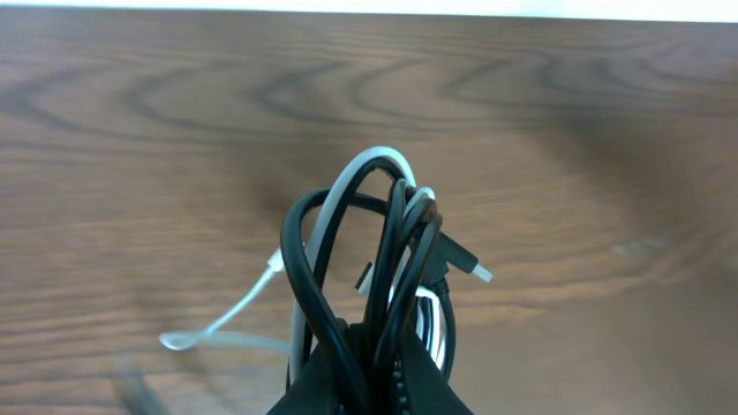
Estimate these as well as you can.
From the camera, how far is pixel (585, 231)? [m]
It's about 0.399 meters away.
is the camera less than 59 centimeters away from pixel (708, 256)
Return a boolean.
true
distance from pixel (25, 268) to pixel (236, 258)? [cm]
Just about 14.9 centimeters.
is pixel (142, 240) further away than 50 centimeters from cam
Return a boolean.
false
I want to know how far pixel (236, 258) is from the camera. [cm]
The depth is 31.1 centimeters.
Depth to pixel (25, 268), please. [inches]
Somewhere near 10.8 inches.
